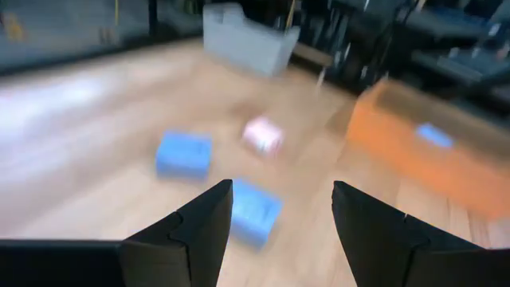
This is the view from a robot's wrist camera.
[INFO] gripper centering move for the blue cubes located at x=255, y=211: 1.2 centimetres to the left and 8.8 centimetres down
